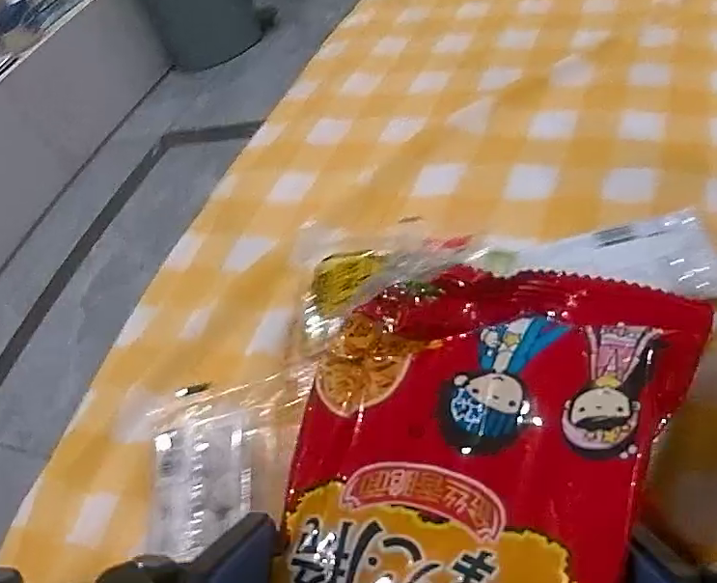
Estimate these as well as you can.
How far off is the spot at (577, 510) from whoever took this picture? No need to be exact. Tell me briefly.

Roughly 4 inches.

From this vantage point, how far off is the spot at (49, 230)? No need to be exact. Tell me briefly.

Depth: 55 inches.

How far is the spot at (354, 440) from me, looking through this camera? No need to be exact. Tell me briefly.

Maybe 5 inches.

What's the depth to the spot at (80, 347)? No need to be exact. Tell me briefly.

It's roughly 43 inches from the lens.

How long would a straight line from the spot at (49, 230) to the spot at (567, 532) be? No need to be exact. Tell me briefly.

Just about 58 inches.

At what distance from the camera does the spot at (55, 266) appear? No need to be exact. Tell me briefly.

Maybe 51 inches.

